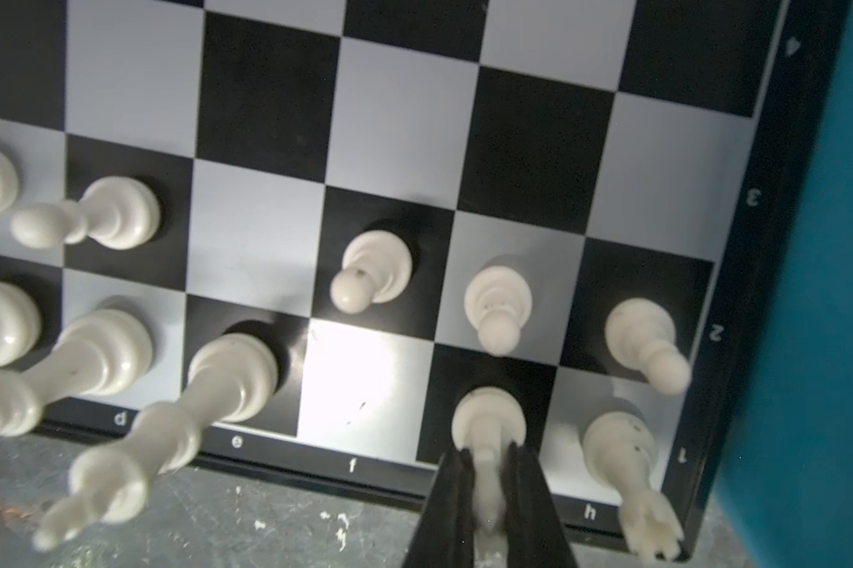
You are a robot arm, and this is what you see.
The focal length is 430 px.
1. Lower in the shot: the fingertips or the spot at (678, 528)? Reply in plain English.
In the shot, the spot at (678, 528) appears lower than the fingertips.
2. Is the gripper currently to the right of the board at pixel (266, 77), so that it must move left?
yes
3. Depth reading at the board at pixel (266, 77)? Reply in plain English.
Maybe 3.9 in.
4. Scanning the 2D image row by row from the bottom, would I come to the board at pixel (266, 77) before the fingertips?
No.
